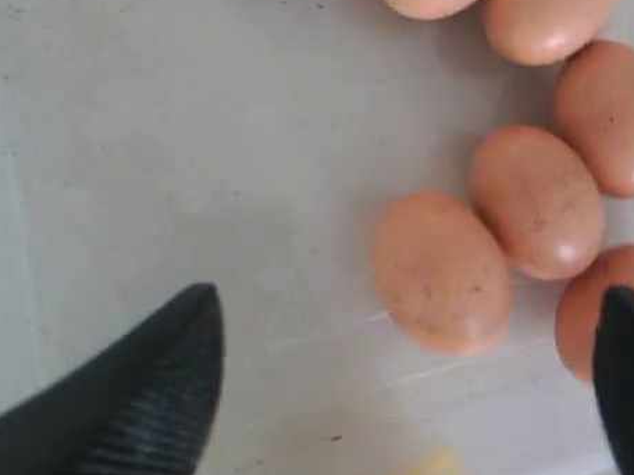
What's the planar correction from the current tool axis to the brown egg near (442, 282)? 0.9 cm right and 3.9 cm down
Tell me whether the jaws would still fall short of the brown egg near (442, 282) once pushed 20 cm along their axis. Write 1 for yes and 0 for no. 0
